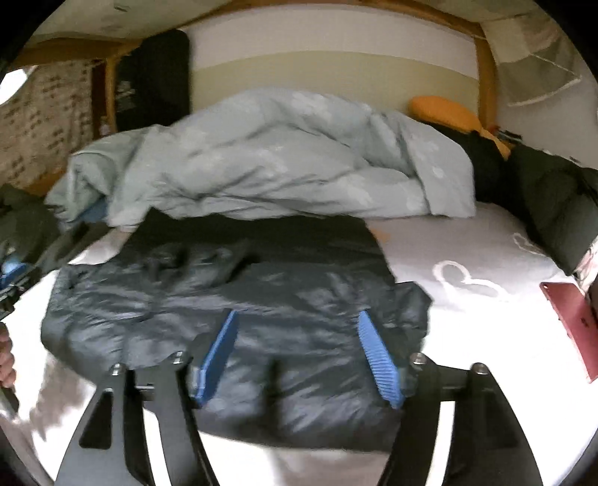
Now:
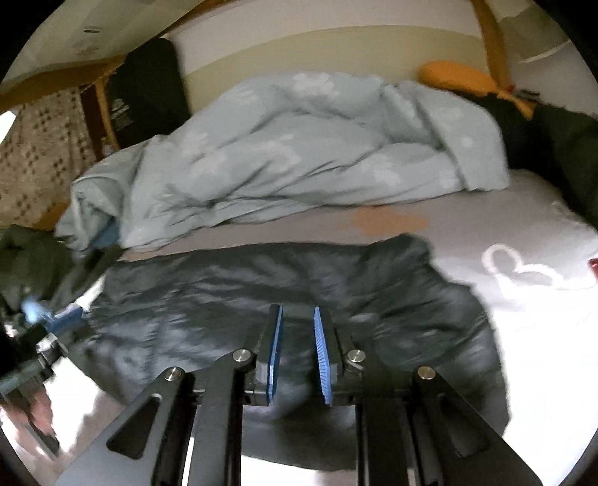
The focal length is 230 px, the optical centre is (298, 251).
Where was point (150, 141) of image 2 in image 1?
[150, 129]
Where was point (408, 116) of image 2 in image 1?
[389, 143]
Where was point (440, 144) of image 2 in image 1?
[413, 172]
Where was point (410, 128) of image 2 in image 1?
[388, 154]
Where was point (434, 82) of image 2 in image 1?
[421, 115]
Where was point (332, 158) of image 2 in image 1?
[314, 172]
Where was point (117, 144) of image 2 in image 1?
[115, 125]
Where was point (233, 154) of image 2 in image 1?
[229, 155]
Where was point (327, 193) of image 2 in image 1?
[305, 202]
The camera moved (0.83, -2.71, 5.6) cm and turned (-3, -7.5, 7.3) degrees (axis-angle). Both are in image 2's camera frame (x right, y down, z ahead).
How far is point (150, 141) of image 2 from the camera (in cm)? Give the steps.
Match in image 1: (150, 129)
Lens distortion: too large to triangulate
Depth: about 65.9 cm
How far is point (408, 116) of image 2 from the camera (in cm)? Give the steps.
Match in image 1: (389, 143)
Lens distortion: too large to triangulate
Depth: about 45.8 cm
